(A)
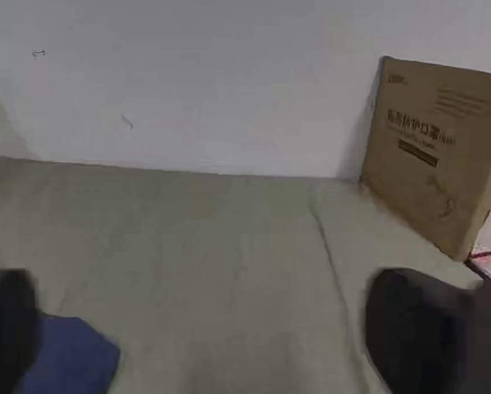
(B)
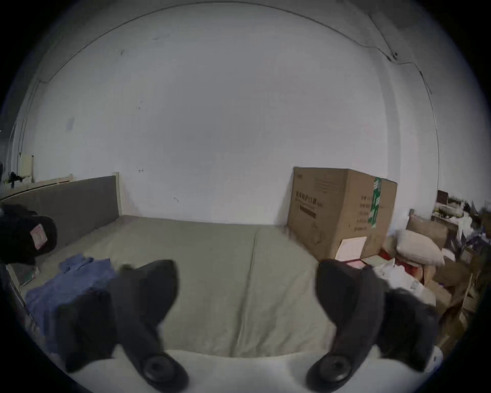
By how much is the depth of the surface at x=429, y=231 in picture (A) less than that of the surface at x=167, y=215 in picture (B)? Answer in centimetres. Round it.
17 centimeters
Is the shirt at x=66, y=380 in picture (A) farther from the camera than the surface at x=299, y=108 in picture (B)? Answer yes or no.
No
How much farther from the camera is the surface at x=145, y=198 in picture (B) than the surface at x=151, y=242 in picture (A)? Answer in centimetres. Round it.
31 centimeters
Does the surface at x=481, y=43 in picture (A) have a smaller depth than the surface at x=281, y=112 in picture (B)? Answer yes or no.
No
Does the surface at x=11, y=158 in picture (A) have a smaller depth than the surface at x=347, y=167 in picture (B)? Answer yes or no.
Yes
